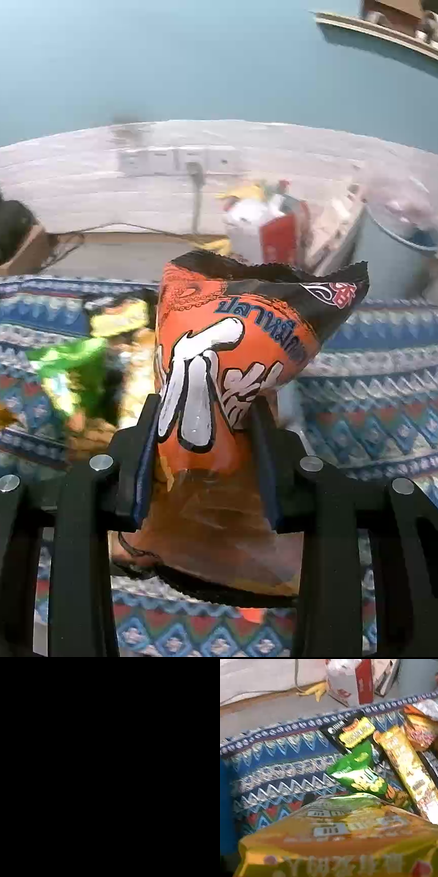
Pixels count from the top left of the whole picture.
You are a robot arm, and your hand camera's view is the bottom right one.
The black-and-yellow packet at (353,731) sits 14.1 inches from the camera.
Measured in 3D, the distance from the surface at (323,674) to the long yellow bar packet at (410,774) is 31.1 inches.
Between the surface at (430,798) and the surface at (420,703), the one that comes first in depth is the surface at (430,798).
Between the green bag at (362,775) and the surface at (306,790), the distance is 3.7 inches.
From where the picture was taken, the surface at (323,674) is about 37.1 inches away.
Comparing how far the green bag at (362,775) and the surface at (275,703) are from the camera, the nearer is the green bag at (362,775).
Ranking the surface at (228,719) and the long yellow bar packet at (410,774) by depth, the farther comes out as the surface at (228,719).
